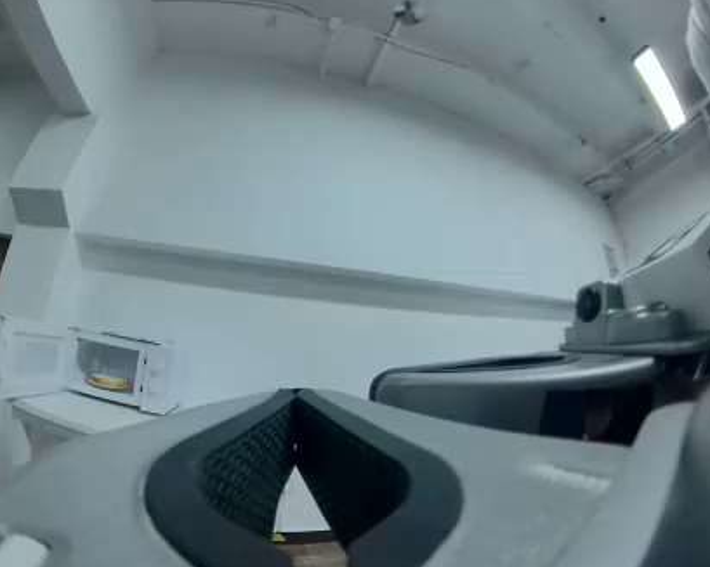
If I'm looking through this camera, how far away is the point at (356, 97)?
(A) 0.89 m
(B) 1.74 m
(B) 1.74 m
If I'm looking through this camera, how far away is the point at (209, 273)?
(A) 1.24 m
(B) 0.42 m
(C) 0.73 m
(A) 1.24 m
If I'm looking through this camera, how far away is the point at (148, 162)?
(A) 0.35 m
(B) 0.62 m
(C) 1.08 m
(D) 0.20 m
(C) 1.08 m
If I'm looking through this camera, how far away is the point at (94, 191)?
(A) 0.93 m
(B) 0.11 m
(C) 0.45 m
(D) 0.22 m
(A) 0.93 m
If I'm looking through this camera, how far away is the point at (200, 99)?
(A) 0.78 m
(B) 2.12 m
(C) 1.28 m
(C) 1.28 m
